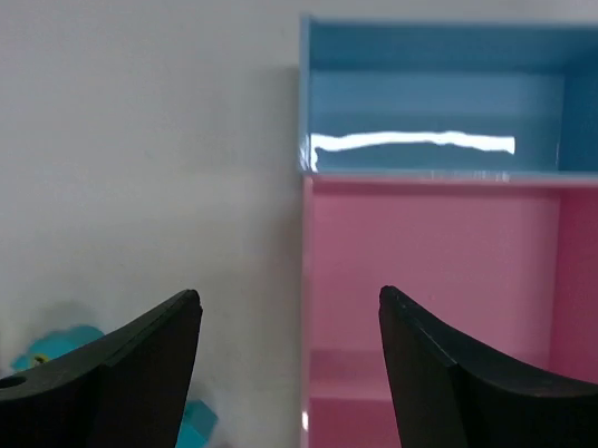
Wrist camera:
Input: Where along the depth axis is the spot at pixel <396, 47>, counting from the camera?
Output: Roughly 9.3 in
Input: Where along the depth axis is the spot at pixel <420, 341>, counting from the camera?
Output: Roughly 3.7 in
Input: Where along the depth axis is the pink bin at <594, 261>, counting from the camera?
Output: Roughly 9.8 in
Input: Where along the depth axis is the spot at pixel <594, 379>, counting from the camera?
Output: Roughly 9.5 in
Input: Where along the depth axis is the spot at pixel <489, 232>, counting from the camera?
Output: Roughly 11.2 in
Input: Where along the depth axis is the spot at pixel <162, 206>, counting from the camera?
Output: Roughly 11.4 in
